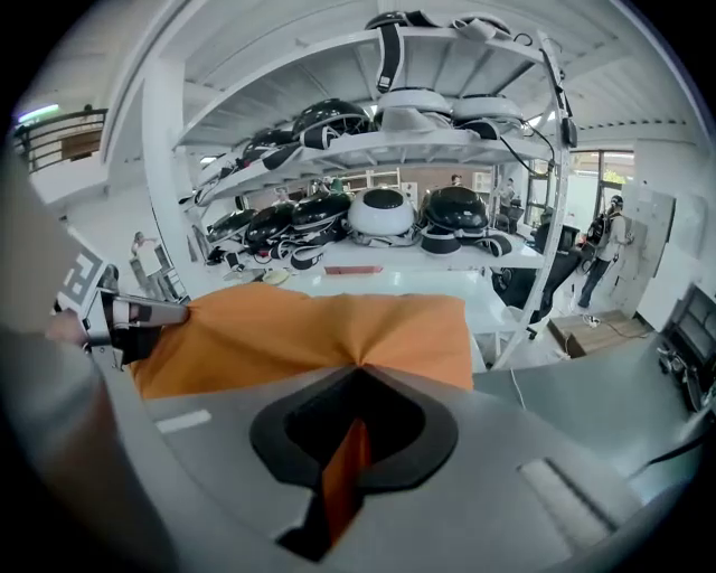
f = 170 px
The photo places the point at (x=366, y=181) at a depth of 468 cm.
The photo places the point at (x=414, y=146) at a depth of 43 cm.
The photo places the point at (x=470, y=251) at a depth of 58 cm.
The photo places the point at (x=401, y=146) at a depth of 44 cm.
The photo places the point at (x=501, y=169) at a depth of 73 cm.
The photo places the point at (x=371, y=263) at a depth of 65 cm.
A string stretched from the point at (x=366, y=181) to the point at (x=371, y=263) would measure 504 cm.
